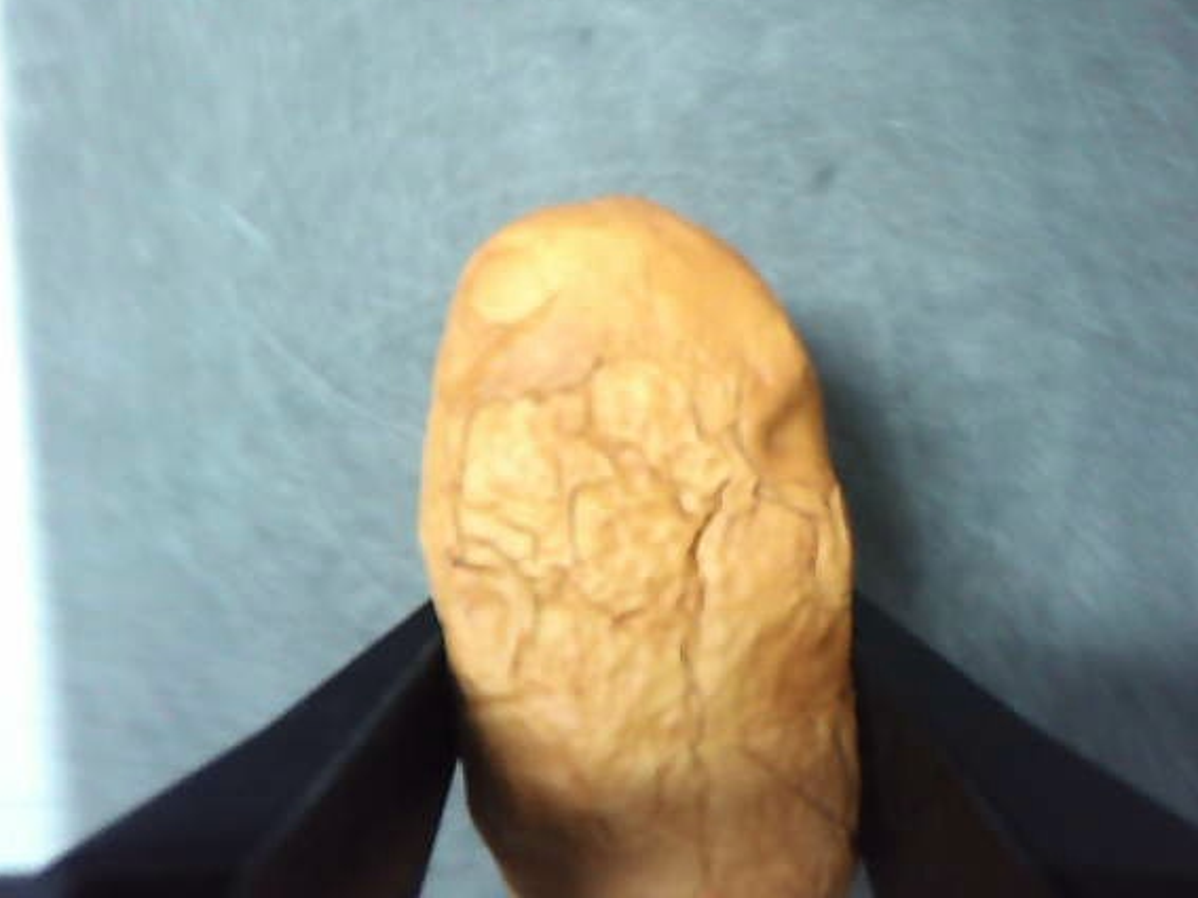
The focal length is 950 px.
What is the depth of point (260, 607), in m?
0.157
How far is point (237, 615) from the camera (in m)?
0.157
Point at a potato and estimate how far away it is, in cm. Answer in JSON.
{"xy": [632, 516], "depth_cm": 10.1}
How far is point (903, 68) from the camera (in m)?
0.165
